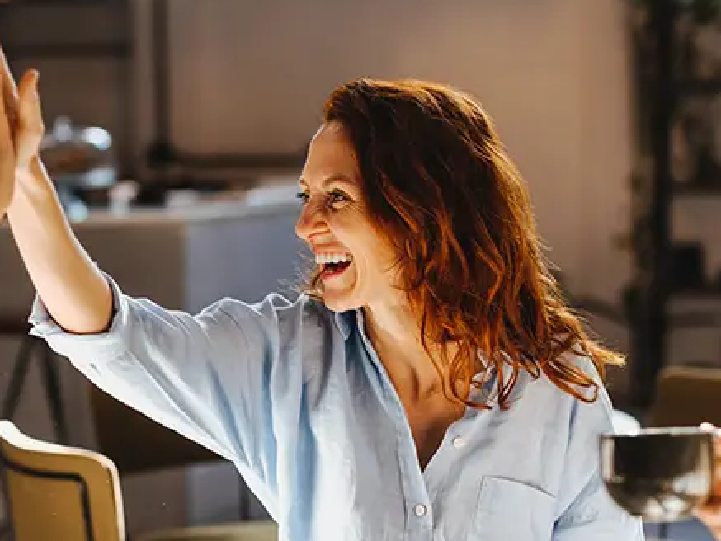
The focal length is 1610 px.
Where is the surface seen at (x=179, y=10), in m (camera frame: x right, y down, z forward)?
(-0.89, -1.27, 7.90)

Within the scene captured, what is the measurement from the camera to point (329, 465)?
1.83m

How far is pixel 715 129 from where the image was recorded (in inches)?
282

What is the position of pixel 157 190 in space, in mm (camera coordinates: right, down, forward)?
(-696, -274, 5522)

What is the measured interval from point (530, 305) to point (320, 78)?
5903 millimetres

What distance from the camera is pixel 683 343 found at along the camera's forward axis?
7333 mm

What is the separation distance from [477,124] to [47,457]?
105 cm

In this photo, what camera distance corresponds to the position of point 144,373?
68.9 inches

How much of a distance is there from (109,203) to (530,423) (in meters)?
3.56

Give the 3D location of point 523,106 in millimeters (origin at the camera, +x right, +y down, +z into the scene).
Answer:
(743, -747, 7357)

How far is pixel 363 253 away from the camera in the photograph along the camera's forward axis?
179 cm

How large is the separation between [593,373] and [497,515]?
206 mm

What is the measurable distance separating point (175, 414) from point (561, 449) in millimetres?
441

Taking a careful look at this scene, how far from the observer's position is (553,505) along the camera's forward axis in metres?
1.84

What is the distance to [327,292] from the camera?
5.90ft

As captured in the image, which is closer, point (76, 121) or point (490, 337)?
point (490, 337)

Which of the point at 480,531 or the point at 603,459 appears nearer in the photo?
the point at 603,459

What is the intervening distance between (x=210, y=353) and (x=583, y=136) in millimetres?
5690

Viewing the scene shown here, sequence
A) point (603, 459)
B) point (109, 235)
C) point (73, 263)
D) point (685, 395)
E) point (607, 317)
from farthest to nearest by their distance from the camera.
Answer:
1. point (607, 317)
2. point (109, 235)
3. point (685, 395)
4. point (73, 263)
5. point (603, 459)

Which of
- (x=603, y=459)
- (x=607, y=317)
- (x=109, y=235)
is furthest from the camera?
(x=607, y=317)

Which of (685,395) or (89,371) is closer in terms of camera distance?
(89,371)

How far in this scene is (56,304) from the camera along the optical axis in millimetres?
1670

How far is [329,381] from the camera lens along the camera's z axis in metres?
1.85
